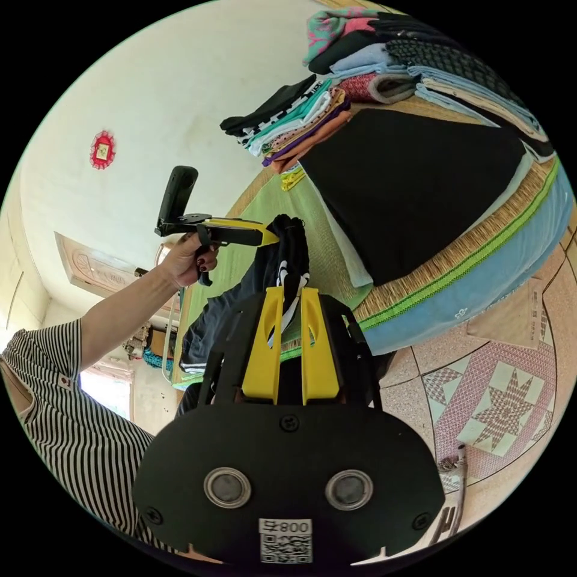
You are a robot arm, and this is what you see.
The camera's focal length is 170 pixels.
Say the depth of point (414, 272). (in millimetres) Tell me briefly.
168 mm, roughly.
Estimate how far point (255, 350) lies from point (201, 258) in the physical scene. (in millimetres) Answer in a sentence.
They're about 227 mm apart.
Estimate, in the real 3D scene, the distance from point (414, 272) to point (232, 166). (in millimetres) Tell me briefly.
Close to 943 mm.
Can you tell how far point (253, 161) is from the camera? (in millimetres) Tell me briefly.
703 mm.
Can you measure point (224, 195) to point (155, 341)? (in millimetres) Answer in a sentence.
They're about 2241 mm apart.
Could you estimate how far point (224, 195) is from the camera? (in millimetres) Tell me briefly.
Looks like 845 mm.
